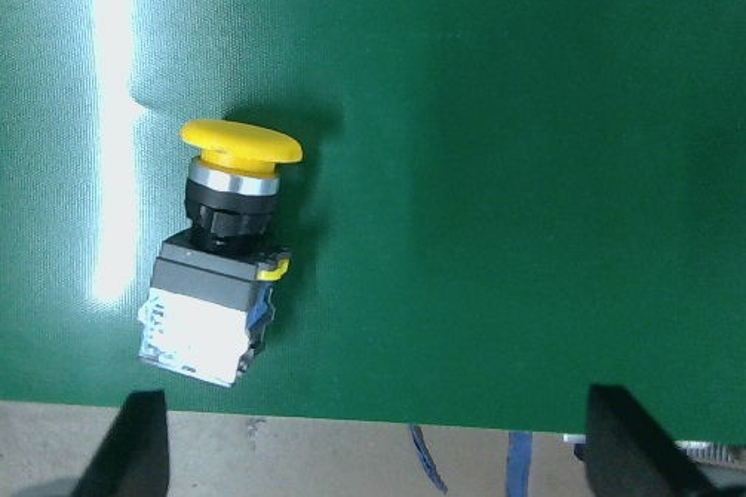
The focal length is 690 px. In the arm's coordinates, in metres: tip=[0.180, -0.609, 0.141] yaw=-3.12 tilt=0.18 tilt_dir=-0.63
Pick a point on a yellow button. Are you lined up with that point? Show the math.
Yellow button: pixel (235, 147)
Going straight down, the gripper lands at: (389, 324)
Error right in the picture: about -0.044 m
Error up in the picture: about 0.060 m
Picture right, in the arm's axes = (cos(yaw), sin(yaw)) = (cos(-3.12), sin(-3.12)) = (-1.000, -0.022)
Picture up, in the arm's axes = (-sin(yaw), cos(yaw)) = (0.022, -1.000)
Move = error right * picture right + error up * picture up = -0.044 * (-1.000, -0.022) + 0.060 * (0.022, -1.000) = (0.045, -0.059) m
Target = tip + move = (0.180, -0.609) + (0.045, -0.059) = (0.225, -0.668) m
Distance to move = sqrt(0.045^2 + (-0.059)^2) = 0.074 m
Lined up (within 0.02 m)? 0.074 >= 0.02, so no
